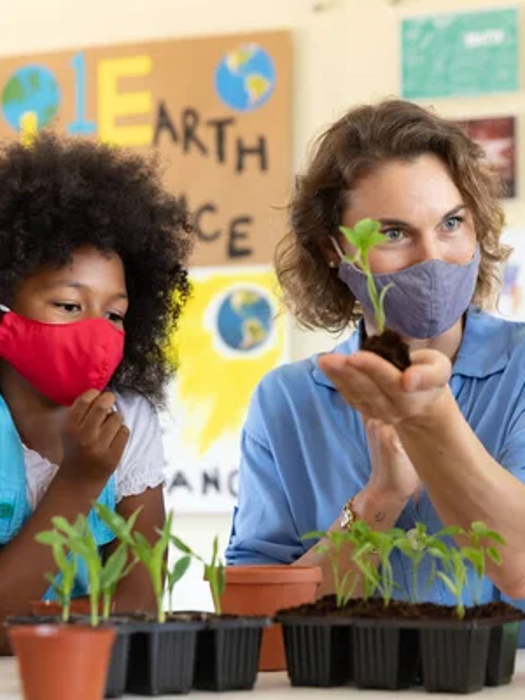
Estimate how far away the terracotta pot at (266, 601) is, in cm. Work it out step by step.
Opposite edges: (271, 565), (271, 671)
Physical span ≈ 9.9 cm
Apparent span = 671 − 565 = 106 px
Focal length ≈ 1270 px
Depth = focal length × physical span / apparent span = 1270 × 9.9 / 106 = 118.6 cm
